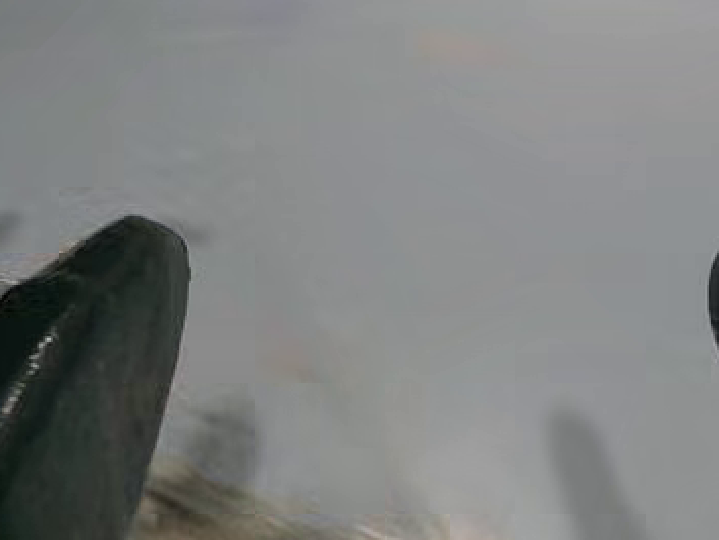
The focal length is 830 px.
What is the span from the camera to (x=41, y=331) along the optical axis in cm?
7.0

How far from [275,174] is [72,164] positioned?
0.069 metres

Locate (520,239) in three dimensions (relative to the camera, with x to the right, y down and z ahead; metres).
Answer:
(0.053, -0.010, 0.274)

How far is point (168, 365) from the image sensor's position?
99 millimetres

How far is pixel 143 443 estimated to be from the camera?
0.288 feet

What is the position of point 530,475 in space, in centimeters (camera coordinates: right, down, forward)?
(3.8, 4.5, 18.8)

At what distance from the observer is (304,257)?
254mm

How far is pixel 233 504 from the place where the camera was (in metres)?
0.174

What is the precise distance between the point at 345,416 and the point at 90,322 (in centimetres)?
13.0

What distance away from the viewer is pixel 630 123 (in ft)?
1.212

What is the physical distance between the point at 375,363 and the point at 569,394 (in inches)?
1.94

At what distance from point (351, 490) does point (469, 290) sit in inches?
3.33

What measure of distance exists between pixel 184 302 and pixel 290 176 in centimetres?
19.2

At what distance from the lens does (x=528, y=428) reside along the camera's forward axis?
20.0 centimetres

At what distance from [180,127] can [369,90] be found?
0.092 m

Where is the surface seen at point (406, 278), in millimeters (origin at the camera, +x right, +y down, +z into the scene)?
(14, 2, 249)

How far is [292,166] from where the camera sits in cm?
30.2

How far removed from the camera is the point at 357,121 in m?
0.341
